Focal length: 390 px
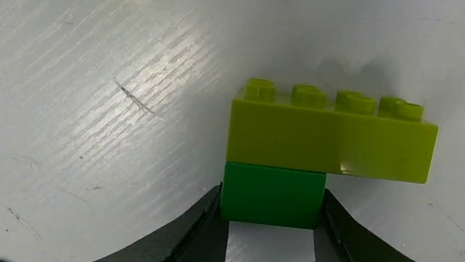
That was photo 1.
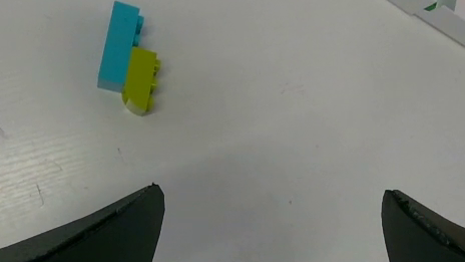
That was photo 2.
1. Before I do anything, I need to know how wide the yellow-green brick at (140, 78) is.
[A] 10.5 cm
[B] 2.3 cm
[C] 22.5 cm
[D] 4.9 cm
[B]
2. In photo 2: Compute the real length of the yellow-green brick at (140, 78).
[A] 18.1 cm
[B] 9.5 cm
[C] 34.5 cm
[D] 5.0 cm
[D]
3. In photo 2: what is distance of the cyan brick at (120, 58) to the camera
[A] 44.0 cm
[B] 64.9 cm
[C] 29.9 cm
[C]
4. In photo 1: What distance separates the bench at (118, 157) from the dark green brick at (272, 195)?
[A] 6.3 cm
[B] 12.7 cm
[A]
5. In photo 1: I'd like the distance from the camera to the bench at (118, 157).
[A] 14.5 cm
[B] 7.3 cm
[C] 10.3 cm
[A]
